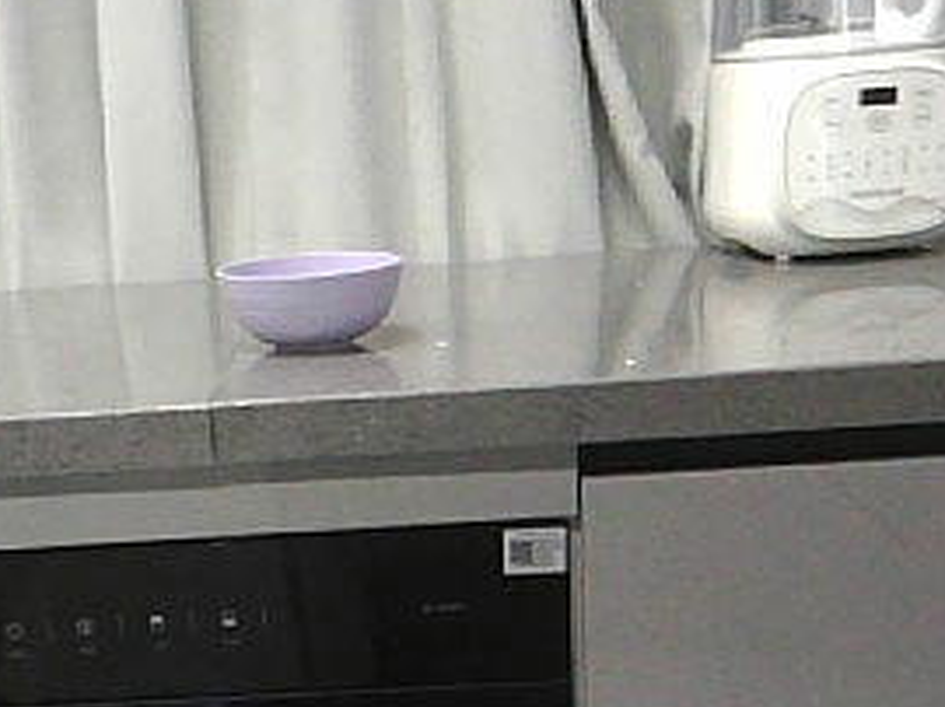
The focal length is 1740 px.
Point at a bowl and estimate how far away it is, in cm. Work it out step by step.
Location: (323, 299)
Opposite edges: (229, 301), (390, 301)
Size in pixels = 390 - 229 = 161 px
Real size ~ 11.1 cm
Depth = focal length * real size / size in pixels = 1740 * 11.1 / 161 = 120.0 cm
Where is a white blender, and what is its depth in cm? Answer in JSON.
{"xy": [841, 57], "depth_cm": 140.6}
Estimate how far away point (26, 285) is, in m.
1.697
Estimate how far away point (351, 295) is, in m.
1.185
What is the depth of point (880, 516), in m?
1.083
